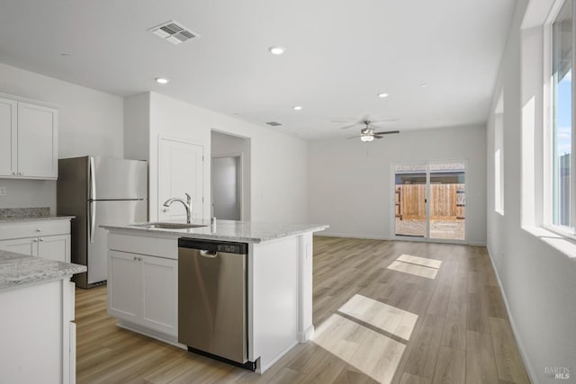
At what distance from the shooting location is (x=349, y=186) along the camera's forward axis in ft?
29.0

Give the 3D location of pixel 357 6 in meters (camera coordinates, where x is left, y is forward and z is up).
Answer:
(-0.58, 2.69, 1.53)

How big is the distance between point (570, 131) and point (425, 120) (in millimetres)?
5461

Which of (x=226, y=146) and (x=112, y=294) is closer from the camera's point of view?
(x=112, y=294)

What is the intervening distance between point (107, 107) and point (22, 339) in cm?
456

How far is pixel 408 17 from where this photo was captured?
2865mm

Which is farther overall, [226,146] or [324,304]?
[226,146]

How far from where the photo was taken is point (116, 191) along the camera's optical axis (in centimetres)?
438

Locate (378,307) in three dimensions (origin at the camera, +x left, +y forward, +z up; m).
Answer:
(-0.94, 3.38, -1.20)

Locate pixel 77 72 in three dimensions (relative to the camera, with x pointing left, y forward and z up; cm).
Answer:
(262, 406, 149)

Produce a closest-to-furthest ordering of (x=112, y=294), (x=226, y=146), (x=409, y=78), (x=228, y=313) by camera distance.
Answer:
(x=228, y=313)
(x=112, y=294)
(x=409, y=78)
(x=226, y=146)

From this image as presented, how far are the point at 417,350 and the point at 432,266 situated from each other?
123 inches

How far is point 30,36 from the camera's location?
10.3 feet

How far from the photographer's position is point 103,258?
426 centimetres

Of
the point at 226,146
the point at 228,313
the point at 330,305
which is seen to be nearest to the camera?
the point at 228,313

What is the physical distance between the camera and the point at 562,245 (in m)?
1.57

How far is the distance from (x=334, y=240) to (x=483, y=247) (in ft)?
10.8

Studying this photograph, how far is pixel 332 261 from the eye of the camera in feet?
18.6

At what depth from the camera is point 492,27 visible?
3.05 metres

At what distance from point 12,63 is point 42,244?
7.01ft

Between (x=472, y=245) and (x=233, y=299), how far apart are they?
6.89m

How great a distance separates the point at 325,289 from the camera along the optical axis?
13.2ft

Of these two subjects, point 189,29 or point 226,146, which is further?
point 226,146
